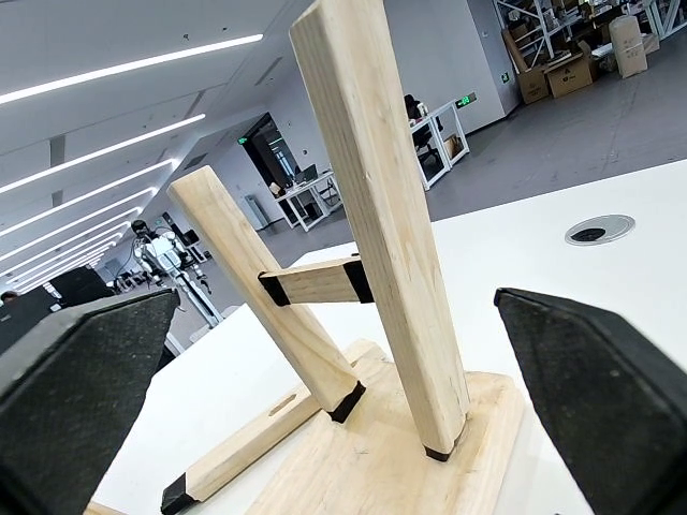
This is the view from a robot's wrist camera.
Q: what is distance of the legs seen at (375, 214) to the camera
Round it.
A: 5 in
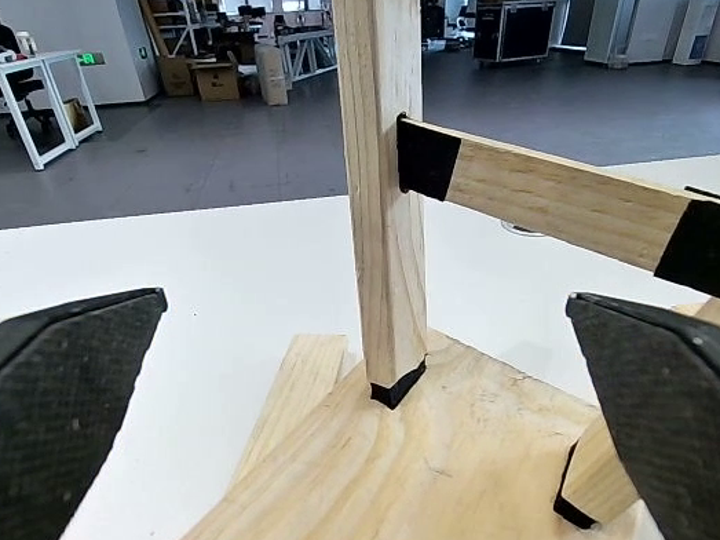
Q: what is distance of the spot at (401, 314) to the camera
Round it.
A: 8 in
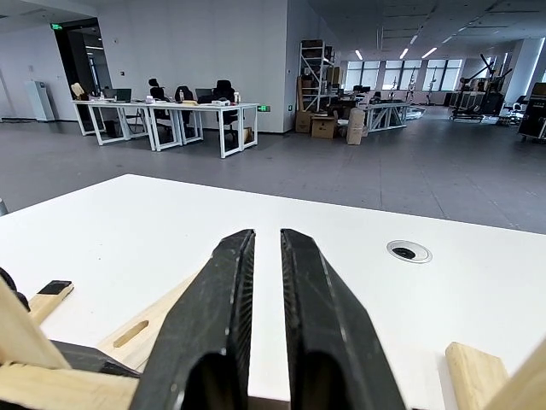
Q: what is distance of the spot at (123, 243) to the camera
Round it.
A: 16 in
